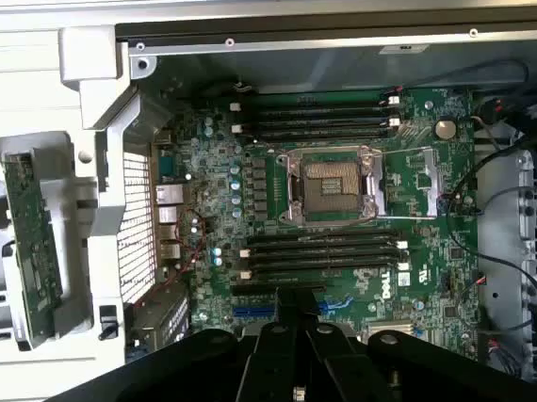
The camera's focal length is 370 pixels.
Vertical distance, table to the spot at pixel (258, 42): 6.3 in
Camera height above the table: 14.5 in
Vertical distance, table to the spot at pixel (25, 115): 0.0 in
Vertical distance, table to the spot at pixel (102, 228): 6.3 in
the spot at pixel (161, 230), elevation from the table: 1.2 in
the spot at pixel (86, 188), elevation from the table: 0.0 in
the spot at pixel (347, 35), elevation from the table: 6.2 in
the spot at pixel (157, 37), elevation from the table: 6.4 in
